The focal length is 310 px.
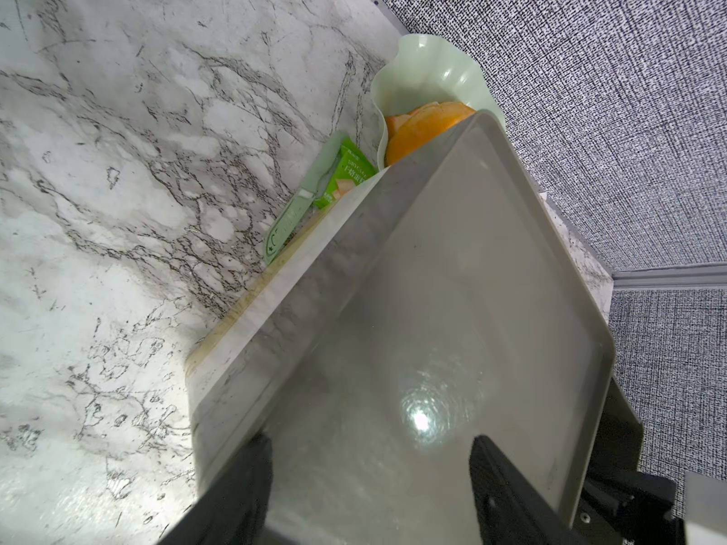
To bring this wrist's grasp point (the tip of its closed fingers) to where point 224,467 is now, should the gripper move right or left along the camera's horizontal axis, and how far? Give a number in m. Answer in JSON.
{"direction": "left", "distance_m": 0.041}

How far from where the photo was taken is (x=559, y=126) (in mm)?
488

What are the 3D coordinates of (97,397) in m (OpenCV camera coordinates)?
(-0.200, 0.088, 0.227)

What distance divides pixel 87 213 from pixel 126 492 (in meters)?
0.202

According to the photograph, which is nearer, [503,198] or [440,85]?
[503,198]

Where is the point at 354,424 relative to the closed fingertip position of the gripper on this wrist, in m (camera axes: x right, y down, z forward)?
(-0.003, 0.004, 0.023)

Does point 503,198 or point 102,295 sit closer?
point 503,198

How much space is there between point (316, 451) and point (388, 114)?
0.342 metres

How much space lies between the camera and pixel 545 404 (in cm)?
17.6

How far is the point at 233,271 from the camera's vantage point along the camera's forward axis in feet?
0.923

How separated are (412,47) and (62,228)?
1.181 ft

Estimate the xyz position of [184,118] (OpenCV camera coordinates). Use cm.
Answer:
(-15.5, -12.5, 26.5)

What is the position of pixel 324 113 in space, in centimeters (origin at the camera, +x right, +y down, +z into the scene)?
(-4.3, -16.4, 33.8)

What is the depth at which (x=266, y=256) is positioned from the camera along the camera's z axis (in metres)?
0.297

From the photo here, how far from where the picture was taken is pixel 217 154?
0.912ft

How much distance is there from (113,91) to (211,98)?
0.231 ft

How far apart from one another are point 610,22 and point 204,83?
1.513ft

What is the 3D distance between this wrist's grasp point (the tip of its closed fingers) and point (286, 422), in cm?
2.9

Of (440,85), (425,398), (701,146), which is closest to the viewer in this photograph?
(425,398)

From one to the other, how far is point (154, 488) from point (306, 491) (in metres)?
0.221

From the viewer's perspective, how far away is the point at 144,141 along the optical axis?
0.249 metres

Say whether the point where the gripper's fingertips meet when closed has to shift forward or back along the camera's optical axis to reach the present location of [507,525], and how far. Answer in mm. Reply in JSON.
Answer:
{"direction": "back", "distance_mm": 34}

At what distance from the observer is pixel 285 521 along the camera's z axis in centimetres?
10.1

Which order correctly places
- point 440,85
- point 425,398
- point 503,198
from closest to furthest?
point 425,398, point 503,198, point 440,85

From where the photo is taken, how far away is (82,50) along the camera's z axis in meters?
0.231

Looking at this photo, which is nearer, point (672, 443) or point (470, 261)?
point (470, 261)

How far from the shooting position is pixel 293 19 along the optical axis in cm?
32.3
